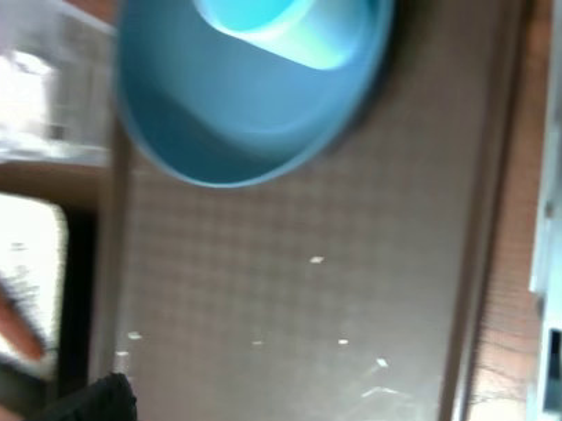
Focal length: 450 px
From the fingertips, the distance to the brown tray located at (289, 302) comes to 21.8 centimeters.
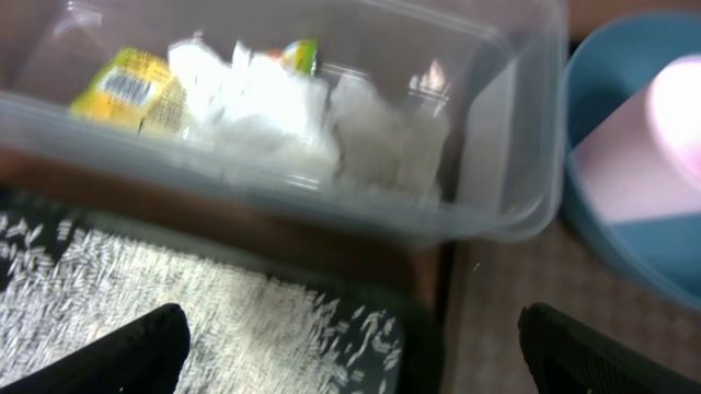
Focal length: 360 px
From the fingertips, the distance to the blue plate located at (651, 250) comes to 24.4 centimeters.
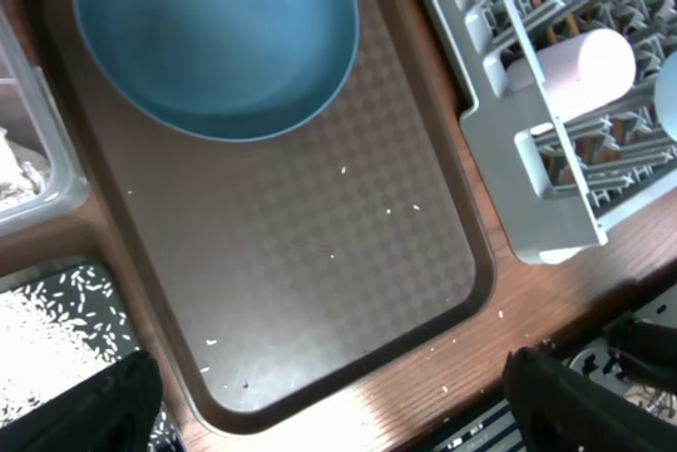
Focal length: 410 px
From the fingertips, the distance to the brown tray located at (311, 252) comes to 26.2 centimeters.
